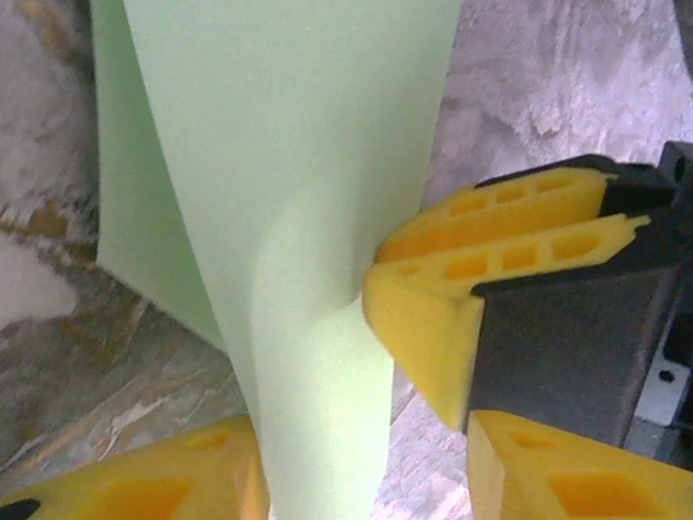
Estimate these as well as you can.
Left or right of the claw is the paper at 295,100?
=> It's left for the paper at 295,100.
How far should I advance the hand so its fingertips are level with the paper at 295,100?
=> 4.3 cm or so.
